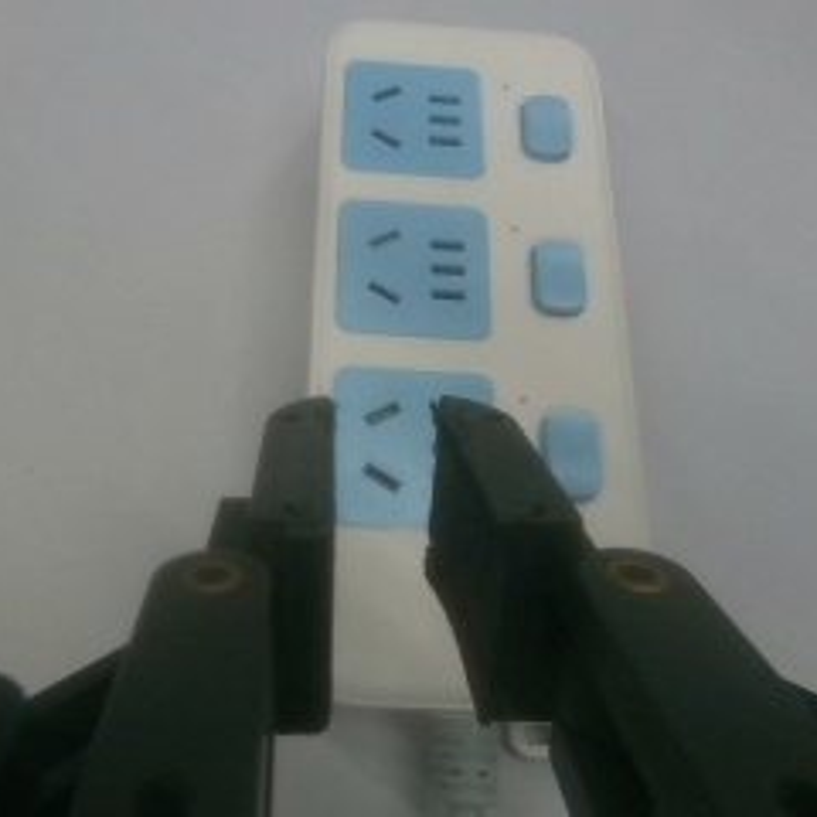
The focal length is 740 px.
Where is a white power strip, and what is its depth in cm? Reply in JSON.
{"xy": [468, 270], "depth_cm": 16.5}
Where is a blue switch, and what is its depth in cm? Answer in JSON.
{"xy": [546, 110], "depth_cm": 18.1}
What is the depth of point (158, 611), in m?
0.067
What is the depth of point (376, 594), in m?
0.141
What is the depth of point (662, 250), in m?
0.206
